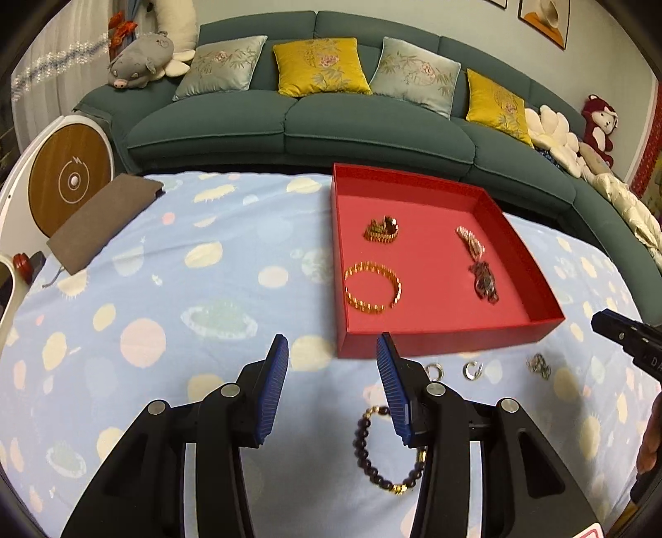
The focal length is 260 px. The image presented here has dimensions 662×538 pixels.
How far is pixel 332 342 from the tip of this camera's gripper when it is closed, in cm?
8.1

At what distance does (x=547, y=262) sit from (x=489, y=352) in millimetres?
256

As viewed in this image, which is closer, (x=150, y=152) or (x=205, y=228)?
(x=205, y=228)

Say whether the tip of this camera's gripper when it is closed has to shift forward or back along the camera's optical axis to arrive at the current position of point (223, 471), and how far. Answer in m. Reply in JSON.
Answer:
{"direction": "back", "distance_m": 0.086}

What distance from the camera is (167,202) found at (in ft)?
1.025

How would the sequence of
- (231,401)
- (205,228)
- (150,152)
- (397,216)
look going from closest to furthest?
1. (231,401)
2. (205,228)
3. (397,216)
4. (150,152)

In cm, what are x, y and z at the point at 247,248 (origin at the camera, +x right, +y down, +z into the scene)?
(-9.3, -3.3, 26.7)

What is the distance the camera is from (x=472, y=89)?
0.928 metres

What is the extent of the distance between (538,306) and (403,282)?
0.564ft

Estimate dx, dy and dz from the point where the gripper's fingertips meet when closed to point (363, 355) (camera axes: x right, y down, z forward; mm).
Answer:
(25, 26, 64)

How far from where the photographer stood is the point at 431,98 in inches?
36.27

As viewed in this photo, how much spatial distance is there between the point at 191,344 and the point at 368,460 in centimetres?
16.8

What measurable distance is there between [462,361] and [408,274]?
0.356ft

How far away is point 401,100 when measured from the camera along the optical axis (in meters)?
0.957

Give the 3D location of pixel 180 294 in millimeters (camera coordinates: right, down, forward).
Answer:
(-149, 16, 219)

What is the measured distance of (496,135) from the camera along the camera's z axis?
855 millimetres

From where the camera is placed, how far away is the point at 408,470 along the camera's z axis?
0.470 ft

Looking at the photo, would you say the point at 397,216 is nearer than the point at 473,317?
No

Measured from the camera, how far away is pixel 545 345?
22.0 cm

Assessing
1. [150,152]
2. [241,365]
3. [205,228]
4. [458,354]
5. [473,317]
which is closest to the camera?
[241,365]

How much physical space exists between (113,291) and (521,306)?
478mm

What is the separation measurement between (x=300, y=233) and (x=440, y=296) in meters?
0.170

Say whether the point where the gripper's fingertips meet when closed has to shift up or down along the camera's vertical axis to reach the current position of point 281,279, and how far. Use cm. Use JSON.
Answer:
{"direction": "up", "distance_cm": 3.3}

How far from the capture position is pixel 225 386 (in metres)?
0.076

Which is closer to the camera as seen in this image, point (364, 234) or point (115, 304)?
point (115, 304)

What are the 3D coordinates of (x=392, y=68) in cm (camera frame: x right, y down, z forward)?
(28.4, -100.3, 89.4)

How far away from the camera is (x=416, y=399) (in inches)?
2.88
